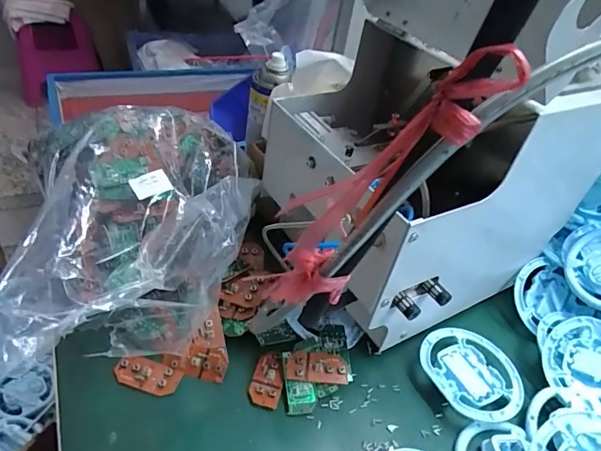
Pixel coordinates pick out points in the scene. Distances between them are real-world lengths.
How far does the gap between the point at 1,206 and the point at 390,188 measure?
68.41 inches

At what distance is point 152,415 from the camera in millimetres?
396

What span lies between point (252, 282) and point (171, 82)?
1406 millimetres

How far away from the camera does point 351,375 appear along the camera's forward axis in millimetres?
451

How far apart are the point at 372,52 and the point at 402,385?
1.162 feet

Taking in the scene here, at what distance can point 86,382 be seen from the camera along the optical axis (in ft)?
1.281

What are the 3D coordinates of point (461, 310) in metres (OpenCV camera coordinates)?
(0.192, 0.101, 0.532)

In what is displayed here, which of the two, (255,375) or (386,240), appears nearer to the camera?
(386,240)

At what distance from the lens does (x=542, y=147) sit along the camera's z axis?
36.7cm

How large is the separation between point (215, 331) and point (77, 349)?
0.124 metres

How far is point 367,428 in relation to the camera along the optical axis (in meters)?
0.416

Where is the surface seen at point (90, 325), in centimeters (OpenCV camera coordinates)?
(-18.3, 8.7, 38.8)

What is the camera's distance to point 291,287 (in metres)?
0.253

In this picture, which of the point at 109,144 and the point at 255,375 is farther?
the point at 109,144

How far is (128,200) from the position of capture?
0.487m

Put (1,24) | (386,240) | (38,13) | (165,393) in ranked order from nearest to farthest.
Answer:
(386,240)
(165,393)
(38,13)
(1,24)

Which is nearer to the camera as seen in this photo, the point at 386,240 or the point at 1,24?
the point at 386,240

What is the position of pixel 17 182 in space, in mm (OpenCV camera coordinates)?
(-1054, -161, 1655)

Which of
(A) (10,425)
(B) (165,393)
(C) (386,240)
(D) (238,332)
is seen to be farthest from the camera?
(A) (10,425)

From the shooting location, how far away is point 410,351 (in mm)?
487

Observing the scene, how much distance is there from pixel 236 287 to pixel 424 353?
8.22 inches

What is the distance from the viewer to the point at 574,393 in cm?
44.9

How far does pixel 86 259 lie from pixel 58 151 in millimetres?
156
